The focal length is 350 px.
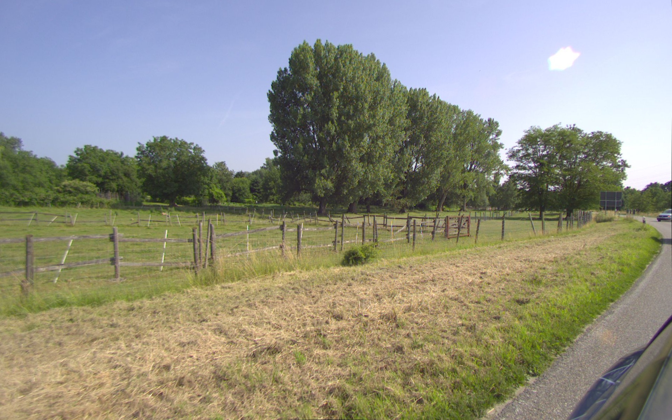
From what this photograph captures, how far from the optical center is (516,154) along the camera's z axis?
236ft

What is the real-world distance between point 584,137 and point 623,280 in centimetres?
7314

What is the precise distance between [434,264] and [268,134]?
2354 inches

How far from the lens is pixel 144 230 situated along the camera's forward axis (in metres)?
31.6

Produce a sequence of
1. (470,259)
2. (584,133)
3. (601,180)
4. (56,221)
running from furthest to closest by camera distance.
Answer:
(584,133) > (601,180) > (56,221) > (470,259)

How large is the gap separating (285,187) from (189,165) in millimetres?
25103

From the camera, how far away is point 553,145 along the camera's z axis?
70.8 metres

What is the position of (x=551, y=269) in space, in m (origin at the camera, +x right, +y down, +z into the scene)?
(4.88, 1.36, 7.73)

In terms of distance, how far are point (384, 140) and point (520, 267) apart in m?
58.1

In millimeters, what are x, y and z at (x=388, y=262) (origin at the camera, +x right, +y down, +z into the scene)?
(1774, 1690, 10831)

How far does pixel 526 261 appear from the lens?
9205 millimetres

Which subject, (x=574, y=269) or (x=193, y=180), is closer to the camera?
(x=574, y=269)

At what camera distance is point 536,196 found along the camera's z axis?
7119 cm

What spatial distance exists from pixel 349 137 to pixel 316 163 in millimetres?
11641

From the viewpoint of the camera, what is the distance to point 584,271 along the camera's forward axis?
297 inches

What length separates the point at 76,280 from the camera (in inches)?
368

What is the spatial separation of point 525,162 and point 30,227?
7582cm

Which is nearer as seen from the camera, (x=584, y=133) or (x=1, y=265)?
(x=1, y=265)

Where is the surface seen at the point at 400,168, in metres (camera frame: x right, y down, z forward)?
(15.83, -8.27, 79.65)

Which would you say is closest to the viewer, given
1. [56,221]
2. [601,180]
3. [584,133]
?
[56,221]

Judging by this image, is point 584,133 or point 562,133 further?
point 584,133

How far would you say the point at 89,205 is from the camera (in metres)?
62.5

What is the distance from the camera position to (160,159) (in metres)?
75.4
